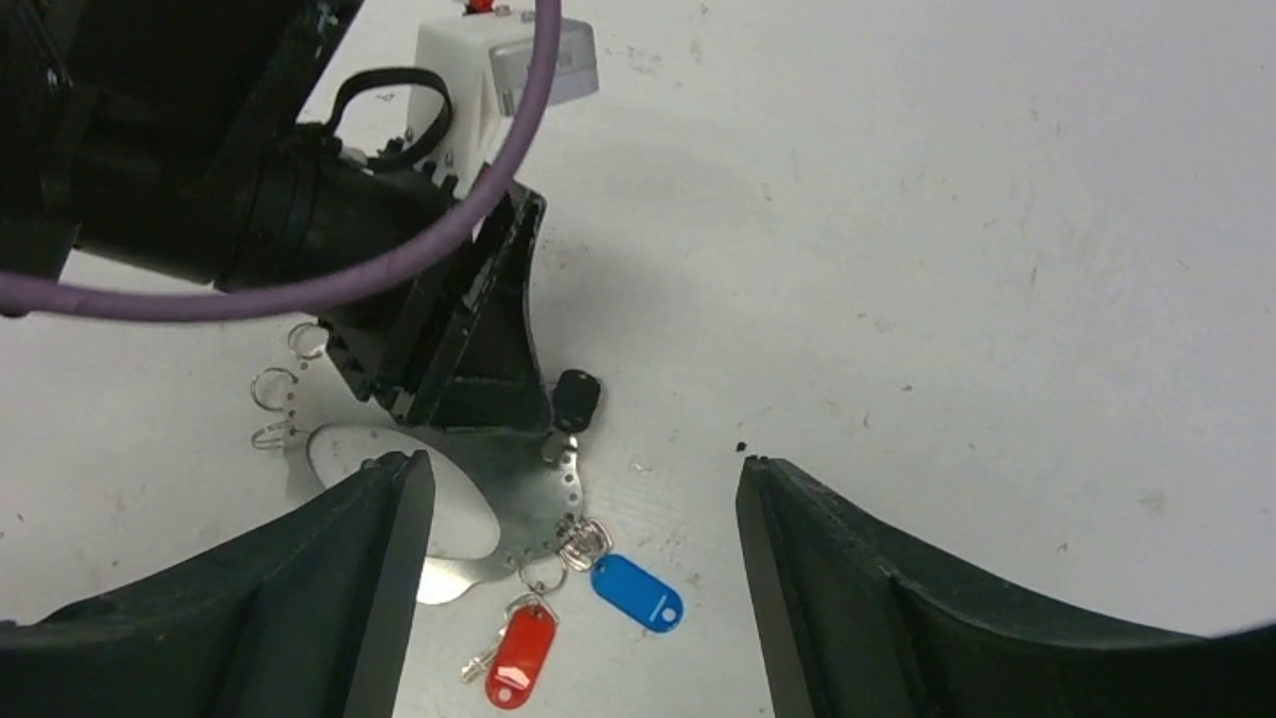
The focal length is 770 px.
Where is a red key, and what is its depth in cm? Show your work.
Position in the image: (532, 624)
Endpoints: (499, 707), (541, 605)
Size in pixels = √((541 - 499)² + (707 - 605)²) = 110 px
Actual size ≈ 5.0 cm
Distance from the camera = focal length · actual size / size in pixels = 770 · 5.0 / 110 = 35.0 cm
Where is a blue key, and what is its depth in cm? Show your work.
Position in the image: (626, 585)
Endpoints: (596, 565), (678, 621)
Size in pixels = √((678 - 596)² + (621 - 565)²) = 99 px
Actual size ≈ 4.8 cm
Distance from the camera = focal length · actual size / size in pixels = 770 · 4.8 / 99 = 37.3 cm
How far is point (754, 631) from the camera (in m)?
0.370
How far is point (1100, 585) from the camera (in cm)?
37.3
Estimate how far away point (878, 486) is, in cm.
39.1
